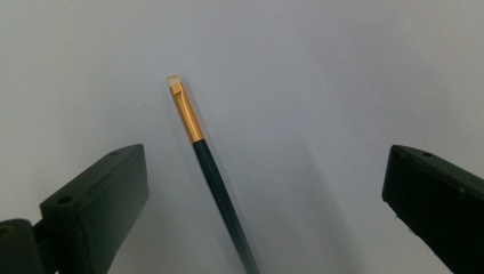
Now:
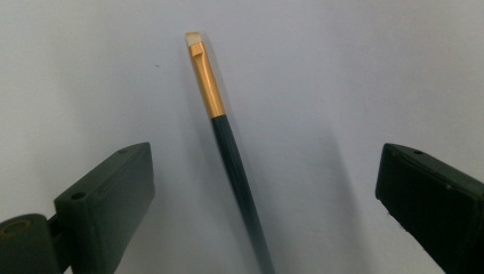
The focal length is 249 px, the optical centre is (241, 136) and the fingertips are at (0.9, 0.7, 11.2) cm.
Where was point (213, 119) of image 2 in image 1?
[193, 144]
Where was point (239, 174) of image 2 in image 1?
[220, 188]
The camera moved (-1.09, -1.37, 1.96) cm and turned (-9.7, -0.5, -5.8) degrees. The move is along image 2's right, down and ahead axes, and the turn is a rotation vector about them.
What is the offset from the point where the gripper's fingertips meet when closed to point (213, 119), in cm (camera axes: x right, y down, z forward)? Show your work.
In image 1: (193, 144)
Lens distortion: small
Without the rotation = (193, 144) rotated by (9.7, 0.5, 5.8) degrees = (196, 97)
Shift in y = 97 − 119 = -22 px
Pixels from centre = 97 − 136 = -39 px
Depth = (focal length × move down − pixels from centre × move ahead) / shift = (249 × (-1.37) − (-39) × 1.96) / (-22) = (-341.13 − (-76.44)) / (-22) = -264.69 / (-22) = 12.0 cm
Right of the camera = (x − centre x) × depth / focal length = (213 − 241) × 12.0 / 249 = -1.3 cm
Down from the camera = (y − centre y) × depth / focal length = (119 − 136) × 12.0 / 249 = -0.8 cm
From the fingertips = (right, down, depth) − fingertips = (-1.3, -0.8, 12.0) − (0.9, 0.7, 11.2) = (-2.2, -1.5, 0.8) cm
Is that point where the fingertips would close? maybe
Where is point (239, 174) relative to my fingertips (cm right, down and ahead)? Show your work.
In image 1: (220, 188)
Lens distortion: small
Without the rotation = (220, 188) rotated by (9.7, 0.5, 5.8) degrees = (220, 143)
Shift in y = 143 − 174 = -31 px
Pixels from centre = 143 − 136 = 7 px
Depth = (focal length × move down − pixels from centre × move ahead) / shift = (249 × (-1.37) − 7 × 1.96) / (-31) = (-341.13 − 13.72) / (-31) = -354.85 / (-31) = 11.4 cm
Right of the camera = (x − centre x) × depth / focal length = (239 − 241) × 11.4 / 249 = -0.1 cm
Down from the camera = (y − centre y) × depth / focal length = (174 − 136) × 11.4 / 249 = 1.7 cm
From the fingertips = (right, down, depth) − fingertips = (-0.1, 1.7, 11.4) − (0.9, 0.7, 11.2) = (-1.0, 1.0, 0.2) cm
Is that point where the fingertips would close? maybe
